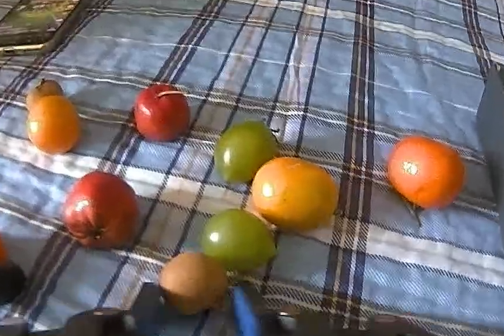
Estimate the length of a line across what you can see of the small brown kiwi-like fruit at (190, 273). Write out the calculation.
True span: about 2.4 cm
Edges: (180, 253), (208, 309)
Apparent span = sqrt((208 - 180)^2 + (309 - 253)^2) = 63 px
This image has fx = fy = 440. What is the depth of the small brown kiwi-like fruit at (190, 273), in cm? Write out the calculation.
Depth = focal length * true span / apparent span = 440 * 2.4 / 63 = 16.8 cm
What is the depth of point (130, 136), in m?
0.246
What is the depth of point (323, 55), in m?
0.289
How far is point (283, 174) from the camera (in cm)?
18.5
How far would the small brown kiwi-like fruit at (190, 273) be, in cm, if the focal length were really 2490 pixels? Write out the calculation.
Depth = focal length * true span / apparent span = 2490 * 2.4 / 63 = 94.9 cm
